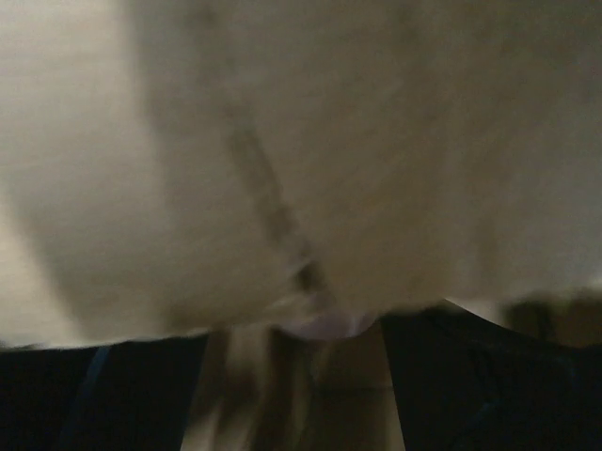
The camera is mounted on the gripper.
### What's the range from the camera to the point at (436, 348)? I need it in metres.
about 0.079 metres

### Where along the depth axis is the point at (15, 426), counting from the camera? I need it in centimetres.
about 5.3 centimetres

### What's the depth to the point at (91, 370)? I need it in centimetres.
about 6.5 centimetres

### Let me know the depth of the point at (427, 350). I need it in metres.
about 0.084 metres

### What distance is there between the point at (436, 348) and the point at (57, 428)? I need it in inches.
about 2.8 inches

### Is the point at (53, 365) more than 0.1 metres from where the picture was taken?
no

